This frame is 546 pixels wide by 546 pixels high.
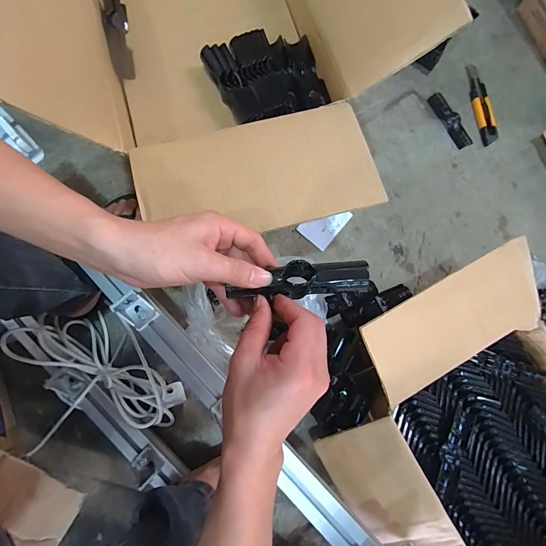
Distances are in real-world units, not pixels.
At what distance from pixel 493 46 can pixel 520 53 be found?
0.201 feet

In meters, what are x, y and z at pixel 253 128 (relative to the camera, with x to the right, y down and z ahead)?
(-0.023, -0.166, 0.382)

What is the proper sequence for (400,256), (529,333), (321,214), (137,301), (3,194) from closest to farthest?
(3,194)
(321,214)
(137,301)
(529,333)
(400,256)

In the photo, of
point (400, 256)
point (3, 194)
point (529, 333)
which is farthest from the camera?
point (400, 256)

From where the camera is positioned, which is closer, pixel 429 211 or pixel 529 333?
pixel 529 333

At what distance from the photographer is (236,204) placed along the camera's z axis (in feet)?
1.161

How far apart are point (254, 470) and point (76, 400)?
1.364 ft

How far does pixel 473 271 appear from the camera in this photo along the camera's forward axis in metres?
0.440

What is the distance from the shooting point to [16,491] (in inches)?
17.19

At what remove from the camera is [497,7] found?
77.3cm

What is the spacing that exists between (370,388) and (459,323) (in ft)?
0.566

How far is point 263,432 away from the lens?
24.4cm

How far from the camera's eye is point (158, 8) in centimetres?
52.5

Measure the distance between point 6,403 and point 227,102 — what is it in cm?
58.8

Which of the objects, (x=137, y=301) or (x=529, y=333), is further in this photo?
(x=529, y=333)

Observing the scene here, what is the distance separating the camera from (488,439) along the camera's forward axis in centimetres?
50.9

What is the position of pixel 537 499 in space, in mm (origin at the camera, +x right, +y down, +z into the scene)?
(395, 339, 494)

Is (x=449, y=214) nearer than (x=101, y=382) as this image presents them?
No

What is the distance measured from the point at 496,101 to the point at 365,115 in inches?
11.46

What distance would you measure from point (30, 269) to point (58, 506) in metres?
0.324

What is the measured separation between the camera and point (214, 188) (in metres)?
0.357

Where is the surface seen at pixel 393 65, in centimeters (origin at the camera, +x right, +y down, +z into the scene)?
(13.8, -23.8, 37.9)

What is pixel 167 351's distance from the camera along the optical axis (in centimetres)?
45.3
